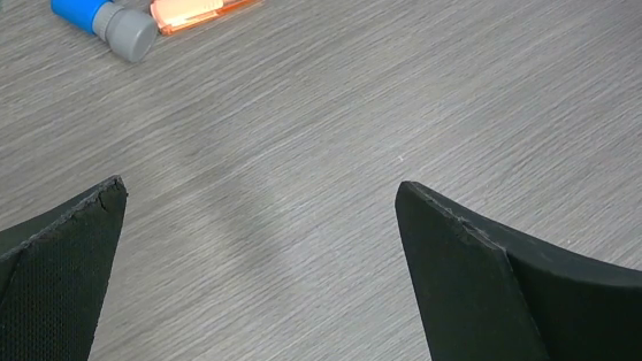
- the orange marker at [207, 2] observed depth: 0.310 meters
- gripper lateral delta to the orange marker at [207, 2]: left: 0.041 meters
